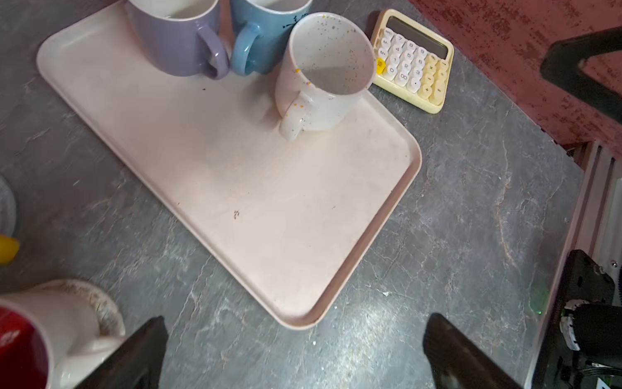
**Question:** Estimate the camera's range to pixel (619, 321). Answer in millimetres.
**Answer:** around 326 millimetres

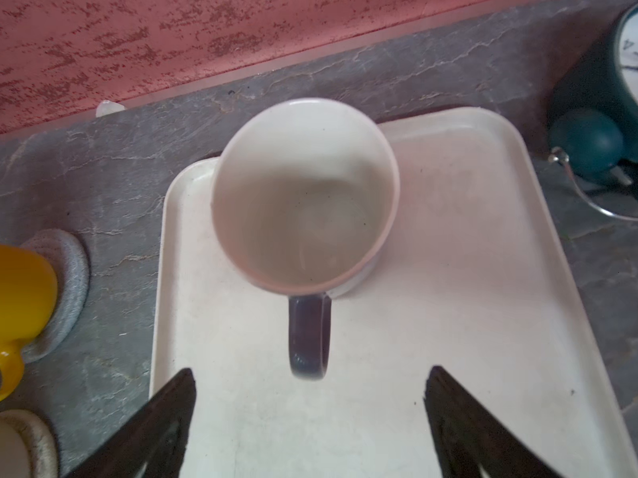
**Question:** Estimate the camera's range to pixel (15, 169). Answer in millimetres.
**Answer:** around 274 millimetres

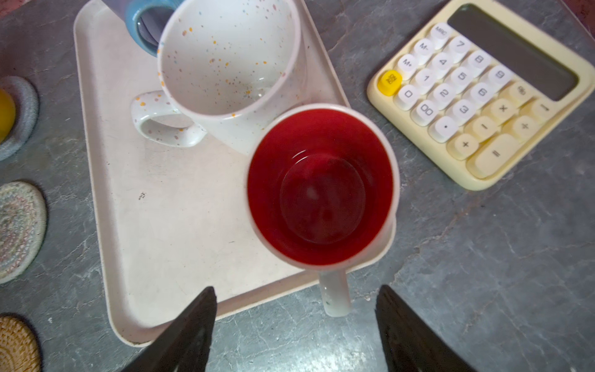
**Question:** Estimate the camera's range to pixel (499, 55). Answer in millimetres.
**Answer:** around 166 millimetres

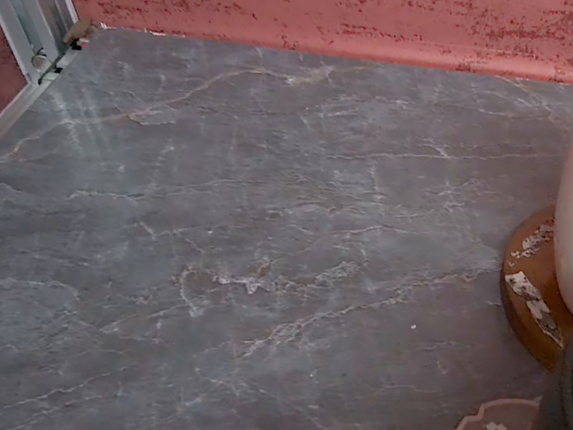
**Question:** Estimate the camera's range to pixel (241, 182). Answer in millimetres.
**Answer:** around 323 millimetres

